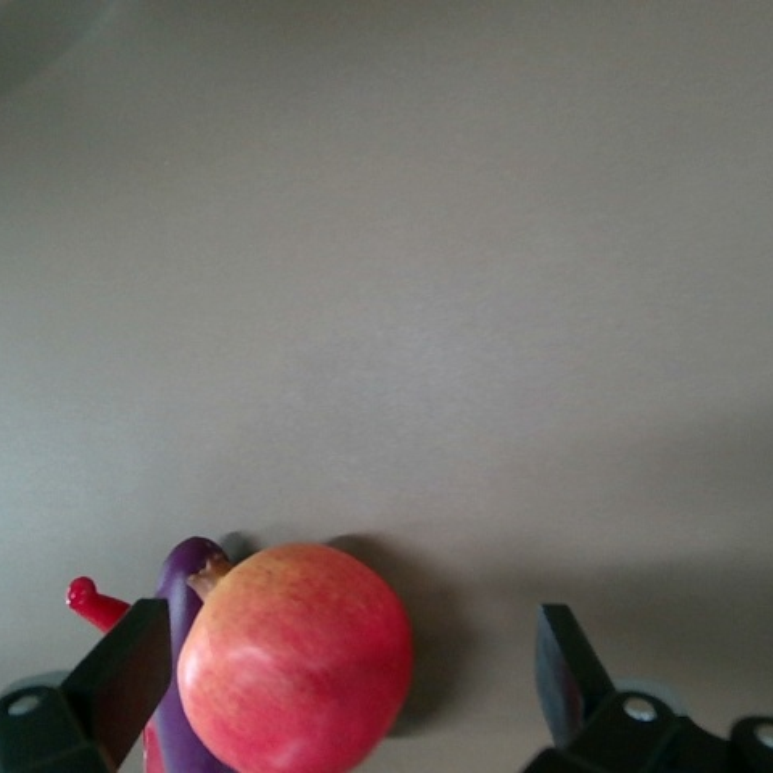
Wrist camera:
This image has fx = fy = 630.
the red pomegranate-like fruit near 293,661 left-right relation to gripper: left
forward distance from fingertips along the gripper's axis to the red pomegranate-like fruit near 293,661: 2 cm
